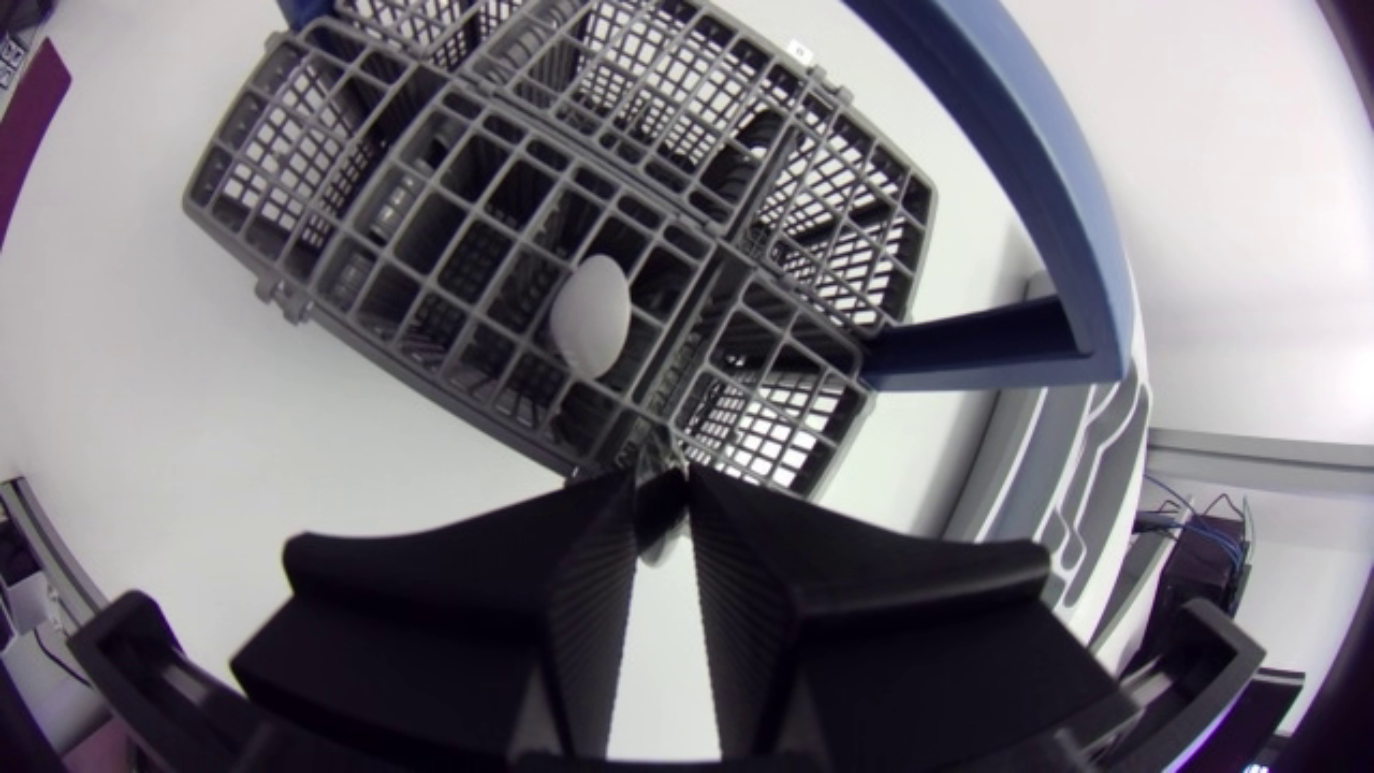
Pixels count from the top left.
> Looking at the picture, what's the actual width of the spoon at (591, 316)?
0.017 m
